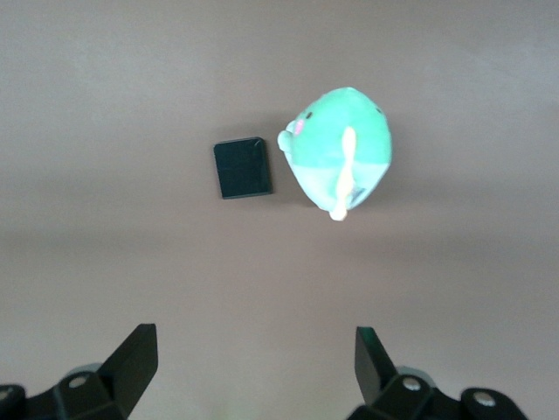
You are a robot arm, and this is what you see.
(1) Nearer to camera: the spot at pixel (79, 379), or the spot at pixel (463, 365)?
Solution: spot at pixel (79, 379)
(2) Tell me the distance from the viewpoint to the spot at pixel (17, 215). (in inches) Number only.
Solution: 21.2
(3) What distance separates the spot at pixel (350, 375) from the spot at pixel (212, 184)? (in inches) Number only.
Solution: 16.2
